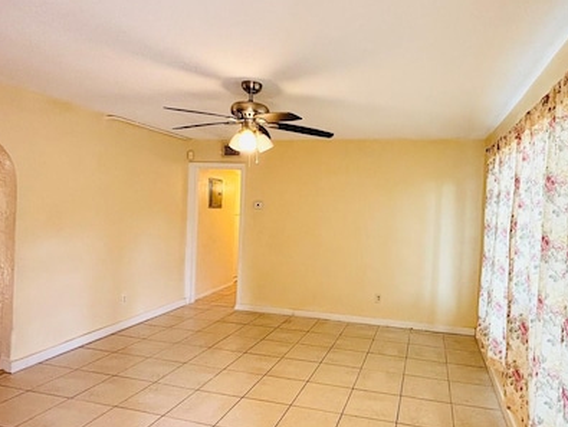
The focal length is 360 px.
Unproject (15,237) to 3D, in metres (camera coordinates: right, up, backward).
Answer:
(-2.15, -0.20, -3.44)

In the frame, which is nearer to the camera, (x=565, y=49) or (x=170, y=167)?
(x=565, y=49)

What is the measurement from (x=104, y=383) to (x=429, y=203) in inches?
142

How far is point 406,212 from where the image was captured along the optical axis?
4.23 metres

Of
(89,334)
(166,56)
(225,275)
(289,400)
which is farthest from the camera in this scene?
(225,275)

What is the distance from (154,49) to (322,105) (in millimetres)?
1351

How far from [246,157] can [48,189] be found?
2.17m

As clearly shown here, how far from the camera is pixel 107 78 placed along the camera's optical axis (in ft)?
9.49

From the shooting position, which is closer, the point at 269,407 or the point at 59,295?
the point at 269,407

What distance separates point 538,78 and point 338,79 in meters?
1.27

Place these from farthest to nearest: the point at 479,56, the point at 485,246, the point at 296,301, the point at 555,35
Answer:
the point at 296,301, the point at 485,246, the point at 479,56, the point at 555,35

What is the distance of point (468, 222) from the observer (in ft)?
13.0

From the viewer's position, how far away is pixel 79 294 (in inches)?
157

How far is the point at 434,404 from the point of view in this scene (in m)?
2.58

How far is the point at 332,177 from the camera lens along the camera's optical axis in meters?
4.58

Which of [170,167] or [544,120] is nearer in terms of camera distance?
[544,120]

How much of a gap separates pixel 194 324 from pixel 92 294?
112cm

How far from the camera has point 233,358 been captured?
3579mm

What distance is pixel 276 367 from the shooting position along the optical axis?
3347mm

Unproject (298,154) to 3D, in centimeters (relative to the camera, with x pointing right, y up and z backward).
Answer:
(24, 76, -474)

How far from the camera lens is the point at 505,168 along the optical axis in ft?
8.80

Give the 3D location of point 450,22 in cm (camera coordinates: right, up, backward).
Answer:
(79, 89, -158)

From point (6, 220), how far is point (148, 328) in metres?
1.78
